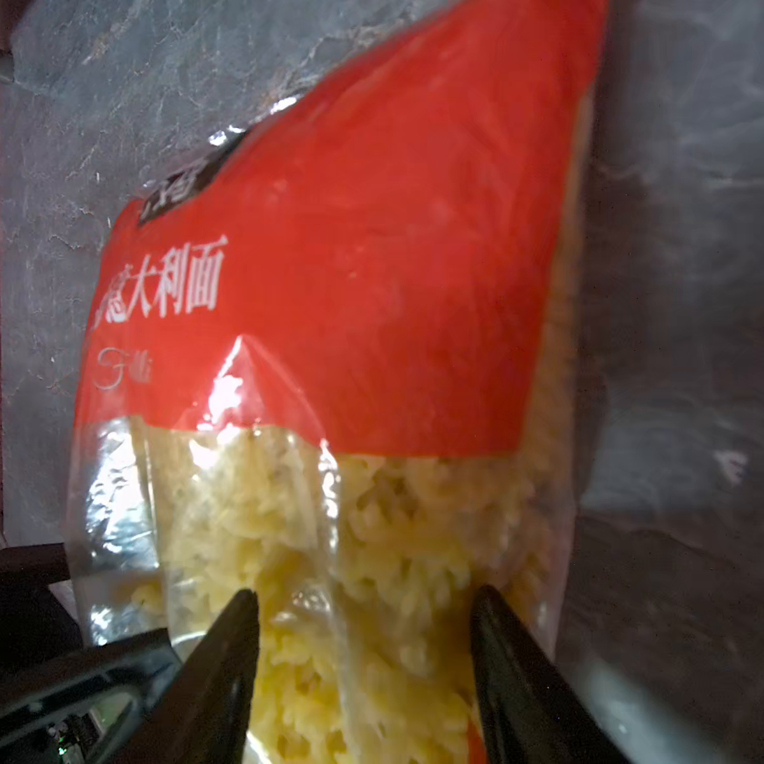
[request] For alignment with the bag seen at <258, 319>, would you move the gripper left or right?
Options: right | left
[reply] left
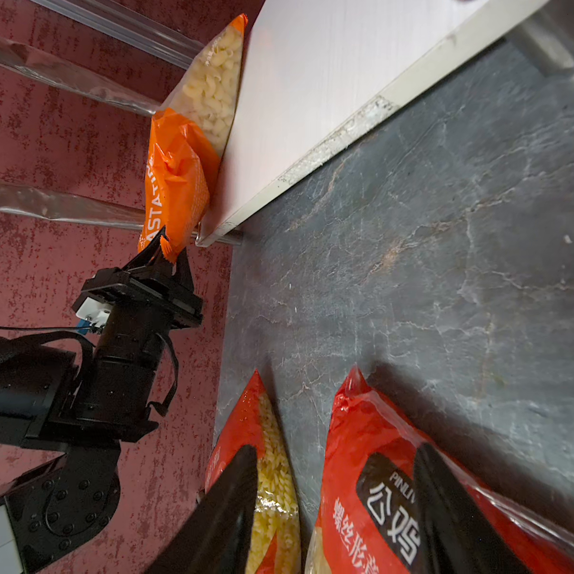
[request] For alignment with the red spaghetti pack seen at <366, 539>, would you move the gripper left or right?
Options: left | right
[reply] right
